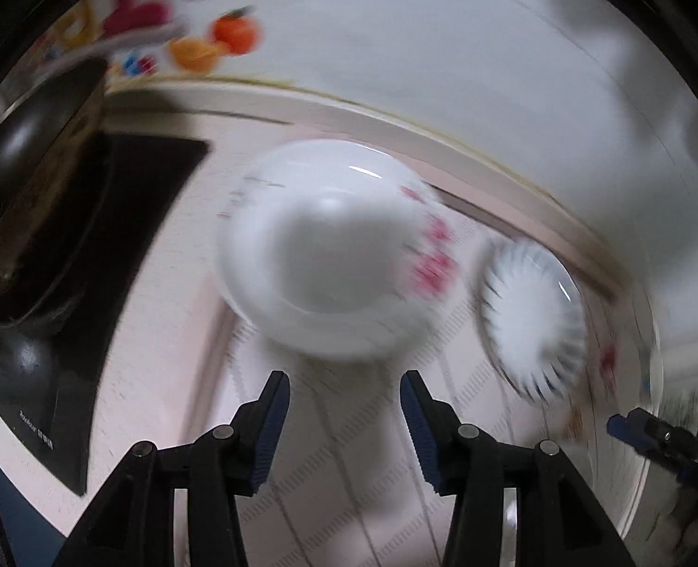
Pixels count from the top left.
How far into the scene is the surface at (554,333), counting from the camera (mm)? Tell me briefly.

Along the camera's viewing axis, the surface at (554,333) is 318mm out.

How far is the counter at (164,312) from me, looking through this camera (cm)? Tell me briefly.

The estimated depth of the counter at (164,312) from the camera is 22.9cm.

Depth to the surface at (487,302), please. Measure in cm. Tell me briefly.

The range from the camera to the surface at (487,302) is 30.6cm.

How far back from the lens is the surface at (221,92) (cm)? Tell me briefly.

The surface at (221,92) sits 29.9cm from the camera.

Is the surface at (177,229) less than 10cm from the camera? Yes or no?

no

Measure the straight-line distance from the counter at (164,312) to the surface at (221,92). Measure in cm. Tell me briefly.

The Euclidean distance from the counter at (164,312) to the surface at (221,92) measures 30.0cm.

